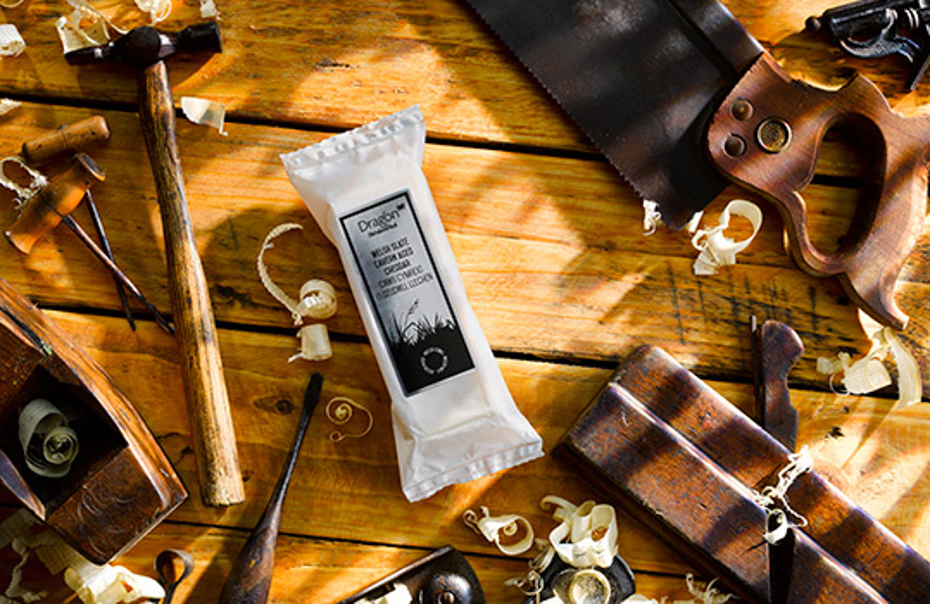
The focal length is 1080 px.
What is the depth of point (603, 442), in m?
0.579
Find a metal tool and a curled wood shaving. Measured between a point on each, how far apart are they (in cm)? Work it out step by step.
Metal tool: at (183, 251), depth ≈ 58.3 cm
Curled wood shaving: at (875, 366), depth ≈ 61.2 cm
Gap in the image plane ≈ 38.9 cm
Depth gap = 61.2 − 58.3 = 2.9 cm
Straight-line distance = √(gap in the image plane² + depth gap²) = √(38.9² + 2.9²) = 39.0 cm
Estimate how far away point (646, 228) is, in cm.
62.4
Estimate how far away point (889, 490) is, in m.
0.615
